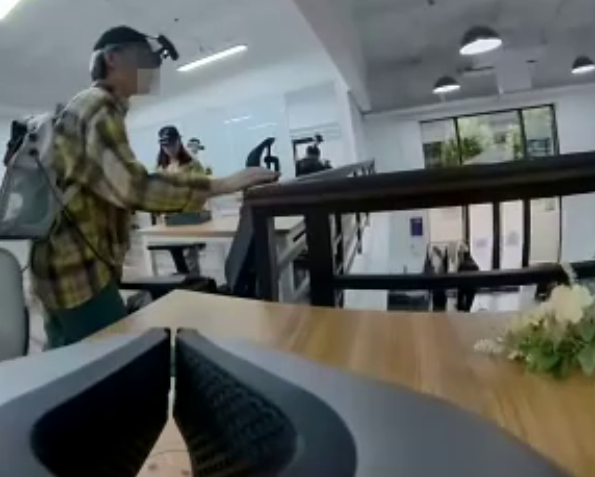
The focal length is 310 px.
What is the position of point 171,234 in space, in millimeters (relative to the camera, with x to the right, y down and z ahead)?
(-684, -10, 1651)

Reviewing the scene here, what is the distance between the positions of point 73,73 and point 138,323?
608.1 centimetres

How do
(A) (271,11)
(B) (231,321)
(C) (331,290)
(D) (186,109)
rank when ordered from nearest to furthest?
(B) (231,321) < (C) (331,290) < (A) (271,11) < (D) (186,109)

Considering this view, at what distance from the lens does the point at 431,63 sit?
20.540 feet

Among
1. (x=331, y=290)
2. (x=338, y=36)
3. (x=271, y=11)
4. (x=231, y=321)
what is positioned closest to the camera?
(x=231, y=321)

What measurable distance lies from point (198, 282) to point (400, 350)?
890 mm

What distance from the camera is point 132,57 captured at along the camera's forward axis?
0.751 m

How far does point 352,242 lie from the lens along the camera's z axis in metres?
2.744

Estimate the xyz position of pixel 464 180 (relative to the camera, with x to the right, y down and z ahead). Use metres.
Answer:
(0.352, -0.108, 0.661)

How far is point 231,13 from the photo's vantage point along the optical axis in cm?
412.6

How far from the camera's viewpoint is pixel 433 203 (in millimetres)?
694

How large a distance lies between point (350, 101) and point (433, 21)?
6.968 feet

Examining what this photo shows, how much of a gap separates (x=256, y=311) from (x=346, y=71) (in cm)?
396.8

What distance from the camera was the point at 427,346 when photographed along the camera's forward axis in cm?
52.9

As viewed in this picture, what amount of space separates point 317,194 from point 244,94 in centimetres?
488.4

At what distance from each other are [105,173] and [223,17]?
16.042ft

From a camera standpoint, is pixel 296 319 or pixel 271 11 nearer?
pixel 296 319

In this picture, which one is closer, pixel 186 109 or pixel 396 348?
pixel 396 348

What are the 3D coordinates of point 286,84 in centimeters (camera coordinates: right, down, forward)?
(-7.6, -252.2, 491.6)

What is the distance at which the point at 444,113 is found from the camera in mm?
6625

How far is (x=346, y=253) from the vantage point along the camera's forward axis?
2.261 metres

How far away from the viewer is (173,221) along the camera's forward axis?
6.286 feet

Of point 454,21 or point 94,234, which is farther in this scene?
point 454,21
